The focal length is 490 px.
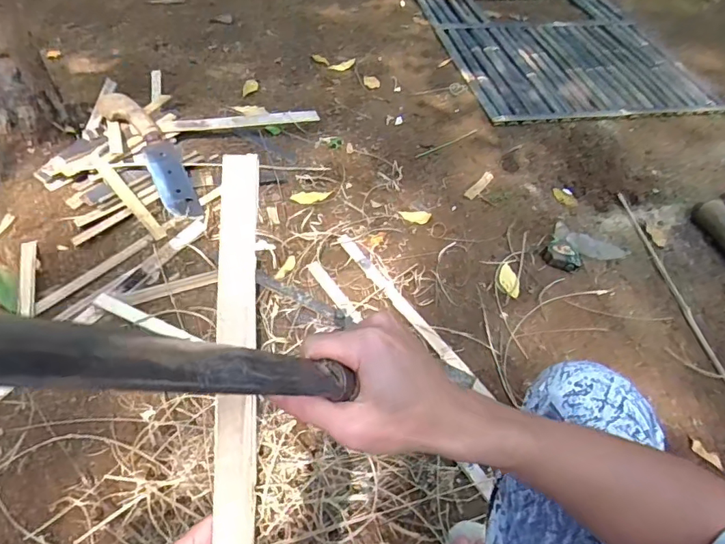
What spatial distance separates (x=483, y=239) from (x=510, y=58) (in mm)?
1069

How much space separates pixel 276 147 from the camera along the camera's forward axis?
1.363 metres

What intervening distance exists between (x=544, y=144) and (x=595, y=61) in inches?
26.95

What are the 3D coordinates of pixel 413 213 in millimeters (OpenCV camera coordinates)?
(132, -148, 1247)

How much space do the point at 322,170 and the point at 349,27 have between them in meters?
0.997

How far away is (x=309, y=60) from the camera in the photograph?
1804mm

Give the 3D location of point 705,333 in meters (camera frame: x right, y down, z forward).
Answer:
(0.753, 0.134, 1.044)

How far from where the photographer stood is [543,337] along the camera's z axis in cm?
101.5

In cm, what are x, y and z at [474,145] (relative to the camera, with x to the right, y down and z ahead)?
(34.6, -38.9, 149.8)

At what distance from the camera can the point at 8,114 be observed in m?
1.070

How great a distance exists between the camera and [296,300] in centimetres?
99.2

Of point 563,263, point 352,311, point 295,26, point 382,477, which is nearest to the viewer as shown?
point 382,477

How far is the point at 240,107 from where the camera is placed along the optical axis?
1.483 m

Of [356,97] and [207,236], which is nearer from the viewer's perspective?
[207,236]

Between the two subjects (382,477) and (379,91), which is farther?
(379,91)

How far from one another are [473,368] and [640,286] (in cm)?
49.9

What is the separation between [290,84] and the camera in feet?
5.494

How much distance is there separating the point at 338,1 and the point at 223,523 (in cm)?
239.2

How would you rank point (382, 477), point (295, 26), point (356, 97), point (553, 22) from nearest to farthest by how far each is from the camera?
1. point (382, 477)
2. point (356, 97)
3. point (295, 26)
4. point (553, 22)

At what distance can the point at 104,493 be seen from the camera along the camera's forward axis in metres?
0.783

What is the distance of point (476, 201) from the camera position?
129.7 centimetres

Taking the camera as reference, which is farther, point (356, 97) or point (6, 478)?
point (356, 97)

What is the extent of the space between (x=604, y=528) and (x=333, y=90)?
156.9 cm
